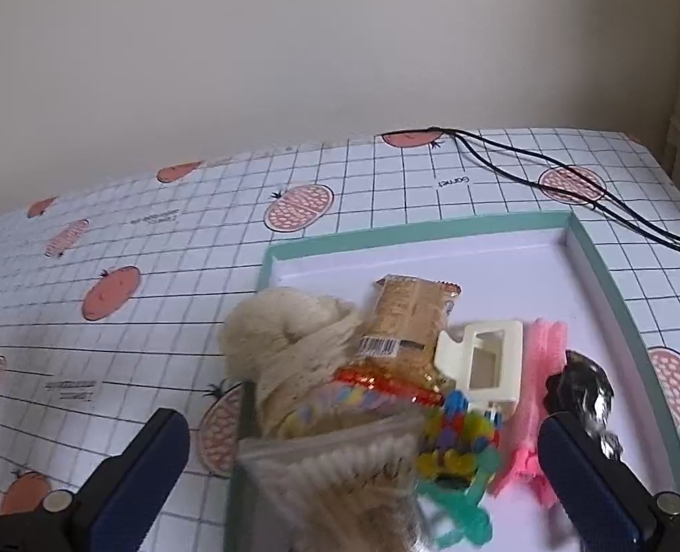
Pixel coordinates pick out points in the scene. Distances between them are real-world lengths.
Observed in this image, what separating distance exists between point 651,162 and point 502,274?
10.11 inches

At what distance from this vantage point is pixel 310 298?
0.875ft

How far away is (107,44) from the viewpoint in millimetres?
433

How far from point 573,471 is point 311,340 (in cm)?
14.9

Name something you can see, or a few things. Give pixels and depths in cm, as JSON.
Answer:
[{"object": "green-rimmed tray", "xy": [600, 275], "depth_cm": 23.8}, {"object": "cotton-swab bag", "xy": [360, 498], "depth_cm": 15.1}]

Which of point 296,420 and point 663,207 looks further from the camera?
point 663,207

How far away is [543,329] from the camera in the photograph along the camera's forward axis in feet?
0.722

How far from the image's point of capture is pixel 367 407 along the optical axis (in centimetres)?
20.6

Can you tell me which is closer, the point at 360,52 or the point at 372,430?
the point at 372,430

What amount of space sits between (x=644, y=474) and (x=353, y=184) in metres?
0.338

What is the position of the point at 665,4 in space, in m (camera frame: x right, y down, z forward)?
(0.374, -0.326, 0.301)

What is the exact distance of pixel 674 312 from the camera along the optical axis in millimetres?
229

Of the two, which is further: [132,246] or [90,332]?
[132,246]

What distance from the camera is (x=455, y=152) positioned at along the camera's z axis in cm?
40.7

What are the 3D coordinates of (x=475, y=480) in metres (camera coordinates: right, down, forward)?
(0.059, 0.090, 0.164)

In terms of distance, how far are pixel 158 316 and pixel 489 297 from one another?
0.257m

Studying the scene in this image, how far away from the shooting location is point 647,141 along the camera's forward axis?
16.93 inches

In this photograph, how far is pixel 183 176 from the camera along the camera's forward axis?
48.4cm
